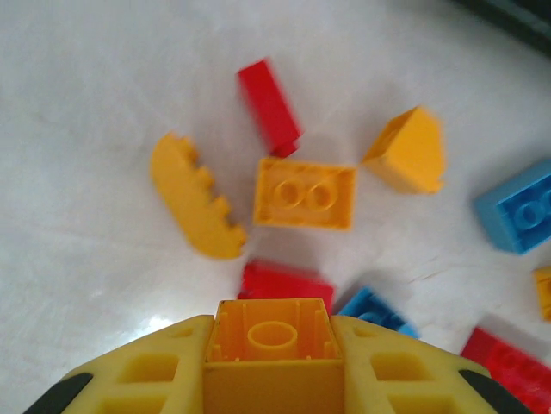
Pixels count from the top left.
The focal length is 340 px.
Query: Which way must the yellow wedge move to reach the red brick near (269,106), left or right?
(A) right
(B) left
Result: B
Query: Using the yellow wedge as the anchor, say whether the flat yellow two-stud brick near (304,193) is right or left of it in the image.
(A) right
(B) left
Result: B
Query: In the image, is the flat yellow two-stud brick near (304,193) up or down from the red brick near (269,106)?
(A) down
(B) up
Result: A
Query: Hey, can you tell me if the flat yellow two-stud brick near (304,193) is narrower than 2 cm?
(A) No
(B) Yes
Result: A
